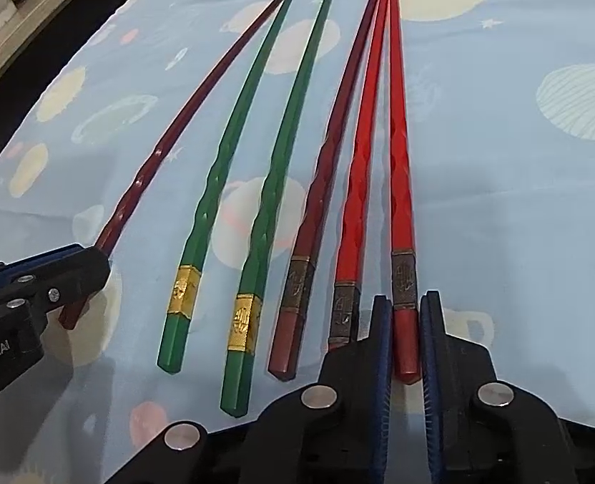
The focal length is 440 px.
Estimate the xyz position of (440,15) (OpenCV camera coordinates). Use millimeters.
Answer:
(69, -116, 197)

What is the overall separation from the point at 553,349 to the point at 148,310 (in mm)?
144

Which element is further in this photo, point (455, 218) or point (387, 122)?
point (387, 122)

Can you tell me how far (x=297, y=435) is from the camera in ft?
0.219

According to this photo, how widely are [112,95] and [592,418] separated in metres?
0.322

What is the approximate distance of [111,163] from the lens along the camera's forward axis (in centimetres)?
23.6

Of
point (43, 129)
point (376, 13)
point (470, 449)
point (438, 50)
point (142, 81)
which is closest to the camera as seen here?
point (470, 449)

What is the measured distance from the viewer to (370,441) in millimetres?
68

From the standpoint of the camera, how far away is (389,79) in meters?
0.184

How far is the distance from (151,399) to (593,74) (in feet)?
0.704

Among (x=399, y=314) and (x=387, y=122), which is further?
(x=387, y=122)

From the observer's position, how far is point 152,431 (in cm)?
14.2

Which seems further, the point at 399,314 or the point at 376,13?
the point at 376,13

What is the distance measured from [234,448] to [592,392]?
0.295ft

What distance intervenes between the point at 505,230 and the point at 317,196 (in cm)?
6.8

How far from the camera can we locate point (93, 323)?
0.589ft

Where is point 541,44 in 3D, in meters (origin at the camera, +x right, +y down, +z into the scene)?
(0.106, -0.089, 0.162)

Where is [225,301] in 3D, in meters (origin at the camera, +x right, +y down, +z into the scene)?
(-0.026, 0.021, 0.157)

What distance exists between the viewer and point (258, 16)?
0.266 m

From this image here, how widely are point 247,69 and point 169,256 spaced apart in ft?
0.378

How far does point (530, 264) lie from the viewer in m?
0.119

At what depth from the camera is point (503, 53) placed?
0.168 meters

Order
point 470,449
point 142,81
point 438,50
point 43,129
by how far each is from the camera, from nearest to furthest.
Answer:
point 470,449
point 438,50
point 142,81
point 43,129
